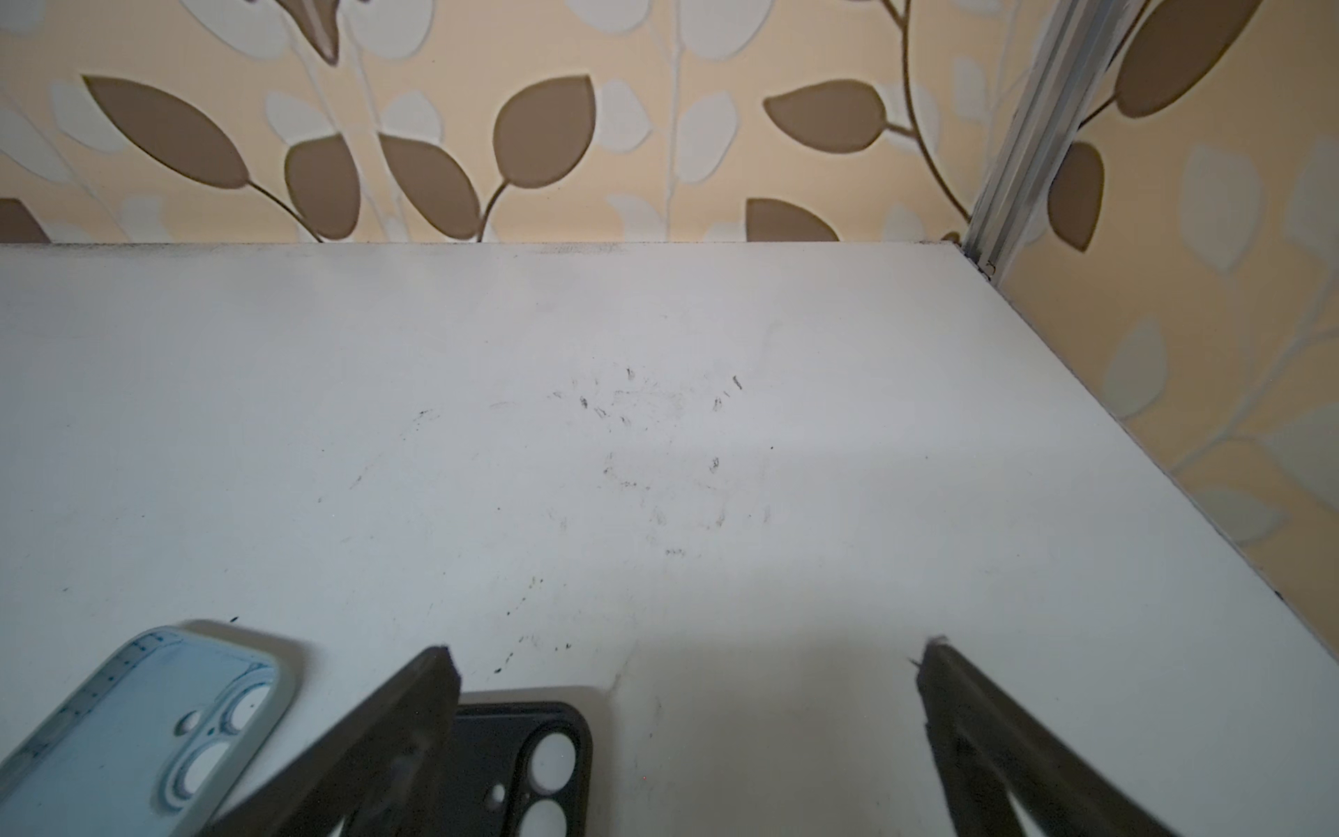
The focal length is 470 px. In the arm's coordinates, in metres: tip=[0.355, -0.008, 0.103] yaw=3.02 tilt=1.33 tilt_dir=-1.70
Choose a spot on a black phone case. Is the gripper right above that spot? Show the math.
Black phone case: pixel (528, 761)
Where the gripper would land: (676, 800)
Gap right in the picture ≈ -0.051 m
Gap up in the picture ≈ 0.010 m
Picture right, in the arm's axes = (cos(yaw), sin(yaw)) = (cos(3.02), sin(3.02)) = (-0.993, 0.121)
Picture up, in the arm's axes = (-sin(yaw), cos(yaw)) = (-0.121, -0.993)
Move = gap right × picture right + gap up × picture up = -0.051 × (-0.993, 0.121) + 0.010 × (-0.121, -0.993) = (0.049, -0.016) m
New position = tip + move = (0.355, -0.008) + (0.049, -0.016) = (0.404, -0.024) m
Distance to move = √(0.049² + (-0.016)²) = 0.052 m
Lined up (within 0.02 m)? 0.052 ≥ 0.02, so no
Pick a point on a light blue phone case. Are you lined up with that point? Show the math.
Light blue phone case: pixel (138, 731)
Where the gripper would land: (676, 800)
Gap right in the picture ≈ -0.194 m
Gap up in the picture ≈ 0.022 m
Picture right, in the arm's axes = (cos(yaw), sin(yaw)) = (cos(3.02), sin(3.02)) = (-0.993, 0.121)
Picture up, in the arm's axes = (-sin(yaw), cos(yaw)) = (-0.121, -0.993)
Move = gap right × picture right + gap up × picture up = -0.194 × (-0.993, 0.121) + 0.022 × (-0.121, -0.993) = (0.190, -0.045) m
New position = tip + move = (0.355, -0.008) + (0.190, -0.045) = (0.545, -0.053) m
Distance to move = √(0.190² + (-0.045)²) = 0.195 m
Lined up (within 0.02 m)? 0.195 ≥ 0.02, so no
